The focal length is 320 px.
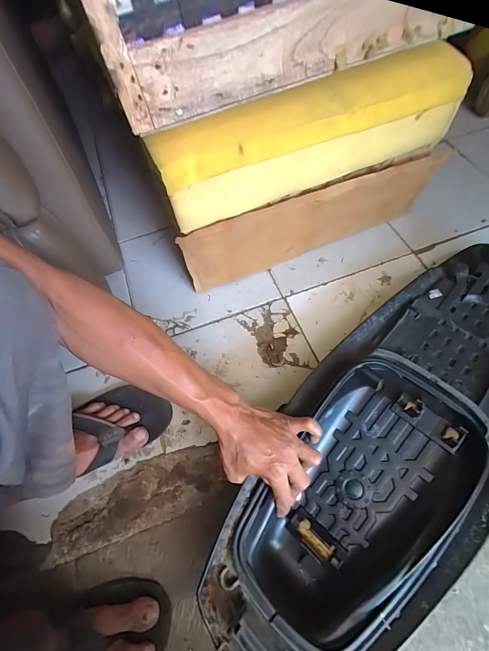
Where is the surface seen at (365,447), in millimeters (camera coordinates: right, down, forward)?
(164, 165, 440)

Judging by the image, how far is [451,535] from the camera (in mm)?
372

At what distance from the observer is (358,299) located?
631 mm

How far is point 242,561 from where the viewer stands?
36.7 cm

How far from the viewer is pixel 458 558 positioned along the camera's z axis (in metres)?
0.359

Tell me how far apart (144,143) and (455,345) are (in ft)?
1.806

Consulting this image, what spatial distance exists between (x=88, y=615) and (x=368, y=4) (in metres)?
0.864

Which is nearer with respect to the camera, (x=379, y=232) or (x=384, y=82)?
(x=384, y=82)

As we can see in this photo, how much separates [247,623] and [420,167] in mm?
715

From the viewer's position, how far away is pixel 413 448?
0.426 metres

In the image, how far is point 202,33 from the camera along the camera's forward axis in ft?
1.075

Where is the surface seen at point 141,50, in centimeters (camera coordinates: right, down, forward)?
(-10.7, -28.5, 33.5)

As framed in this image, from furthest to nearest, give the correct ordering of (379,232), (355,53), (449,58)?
(379,232) > (449,58) > (355,53)

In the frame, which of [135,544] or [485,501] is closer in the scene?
[485,501]

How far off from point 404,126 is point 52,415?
0.654 metres

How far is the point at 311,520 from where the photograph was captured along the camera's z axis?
424mm

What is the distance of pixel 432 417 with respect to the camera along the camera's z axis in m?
0.429

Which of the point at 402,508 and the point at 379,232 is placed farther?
the point at 379,232

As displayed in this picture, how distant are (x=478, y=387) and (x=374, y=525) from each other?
246 millimetres

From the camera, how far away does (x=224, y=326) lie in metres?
0.622

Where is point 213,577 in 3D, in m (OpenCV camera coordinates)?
(-0.034, 0.277, 0.356)

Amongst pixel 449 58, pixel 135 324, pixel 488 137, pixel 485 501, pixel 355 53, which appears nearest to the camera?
pixel 135 324

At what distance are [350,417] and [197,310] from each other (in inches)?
13.73
